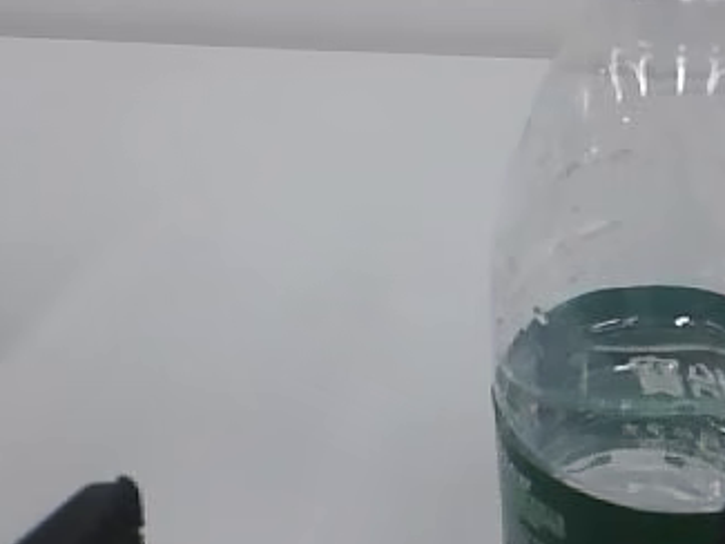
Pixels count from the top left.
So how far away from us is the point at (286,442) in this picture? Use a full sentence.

Relative to the camera, the point at (286,442) sits at a depth of 30.3cm.

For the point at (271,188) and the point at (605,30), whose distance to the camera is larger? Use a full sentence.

Looking at the point at (271,188) and the point at (605,30), the one further back is the point at (605,30).

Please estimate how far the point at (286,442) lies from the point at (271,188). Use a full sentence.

The estimated distance from the point at (271,188) to the point at (286,442) is 13.8cm.

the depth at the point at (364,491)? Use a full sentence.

The point at (364,491) appears at a camera distance of 28.5cm.

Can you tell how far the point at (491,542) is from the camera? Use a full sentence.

The point at (491,542) lies at roughly 26.6cm from the camera.

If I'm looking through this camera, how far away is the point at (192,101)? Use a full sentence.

The point at (192,101) lies at roughly 48.0cm from the camera.

